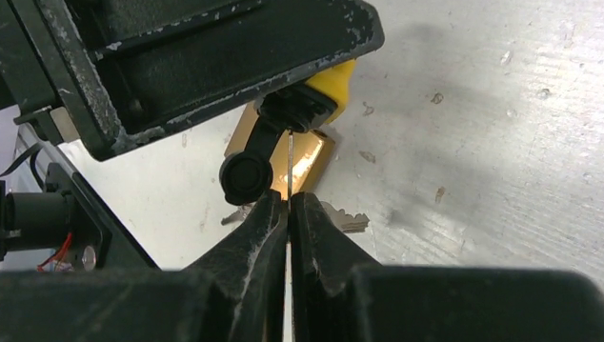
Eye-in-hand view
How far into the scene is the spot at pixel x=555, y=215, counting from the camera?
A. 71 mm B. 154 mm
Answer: B
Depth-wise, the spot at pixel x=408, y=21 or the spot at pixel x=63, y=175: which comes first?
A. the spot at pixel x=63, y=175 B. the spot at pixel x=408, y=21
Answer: B
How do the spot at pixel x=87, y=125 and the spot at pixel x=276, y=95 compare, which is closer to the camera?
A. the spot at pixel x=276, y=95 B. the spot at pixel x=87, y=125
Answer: B
